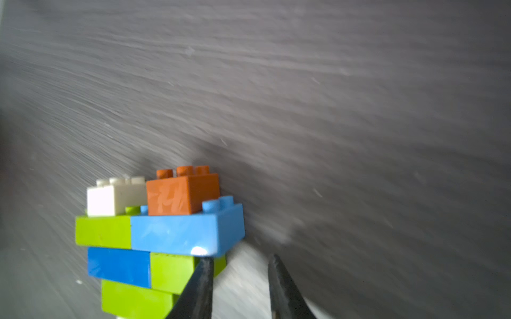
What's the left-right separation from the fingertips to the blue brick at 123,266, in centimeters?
8.1 cm left
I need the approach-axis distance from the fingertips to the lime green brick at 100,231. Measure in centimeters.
2.1 cm
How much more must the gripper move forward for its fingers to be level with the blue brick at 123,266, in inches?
0.3 in
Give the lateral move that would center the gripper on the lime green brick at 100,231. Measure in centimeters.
10.1 cm left
